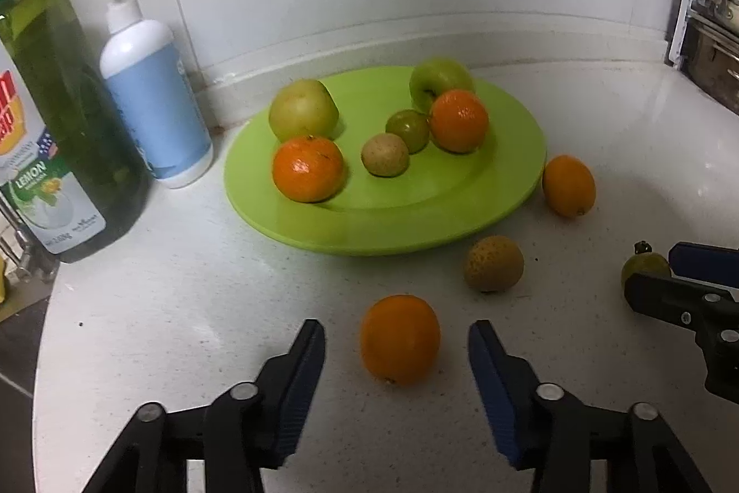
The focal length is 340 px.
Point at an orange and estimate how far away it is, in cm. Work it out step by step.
Position in the image: (401, 328)
Edge pixels: (400, 295), (400, 384)
Size in pixels = 384 - 295 = 89 px
Physical size: about 3.4 cm
Distance from the camera = focal length * physical size / size in pixels = 340 * 3.4 / 89 = 13.0 cm
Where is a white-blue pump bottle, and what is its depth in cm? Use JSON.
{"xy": [141, 63], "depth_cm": 15.0}
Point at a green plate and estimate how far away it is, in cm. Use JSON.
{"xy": [447, 196], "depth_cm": 18.8}
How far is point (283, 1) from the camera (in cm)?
23.4
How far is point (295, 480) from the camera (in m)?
0.10
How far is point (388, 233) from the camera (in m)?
0.16
